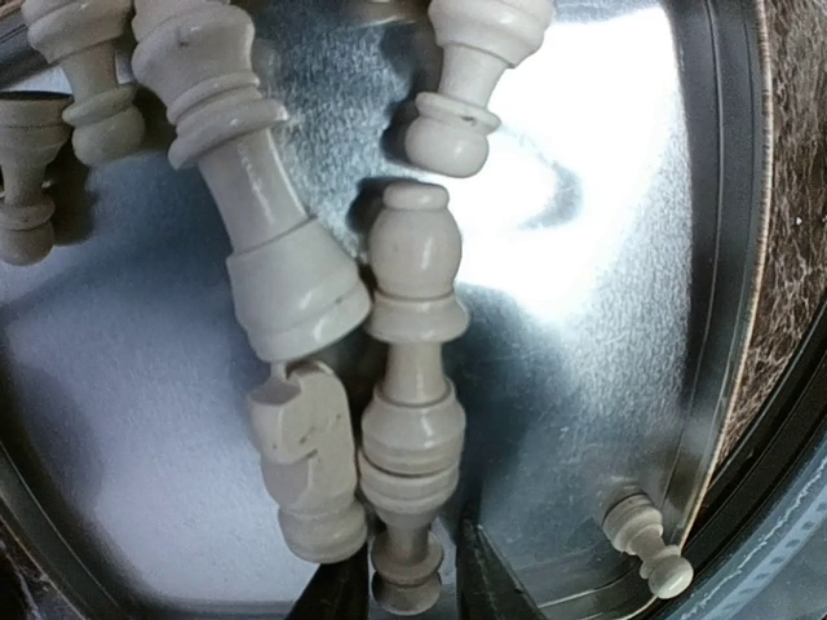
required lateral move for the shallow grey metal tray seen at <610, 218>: right
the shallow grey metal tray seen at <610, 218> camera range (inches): 3
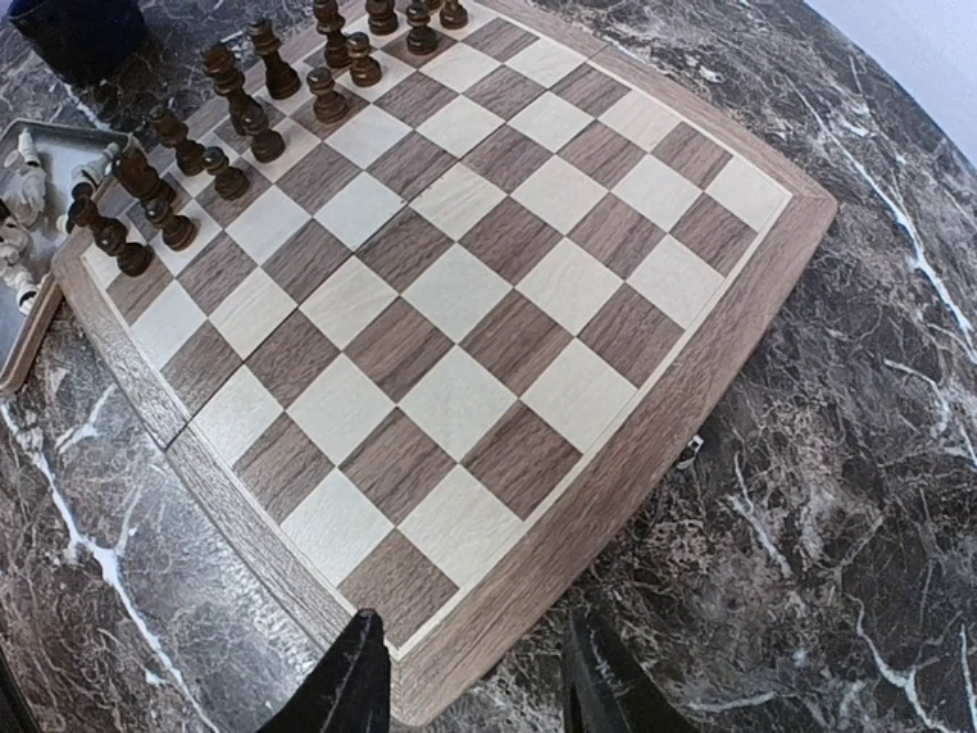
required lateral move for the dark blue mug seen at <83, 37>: left
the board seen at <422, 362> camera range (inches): 7
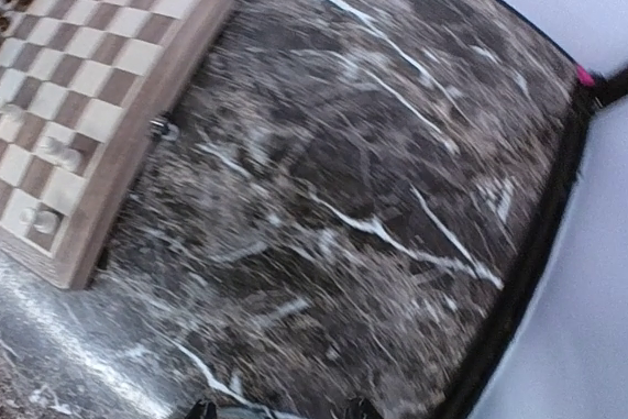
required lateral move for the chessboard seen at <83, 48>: left
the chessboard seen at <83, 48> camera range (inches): 11
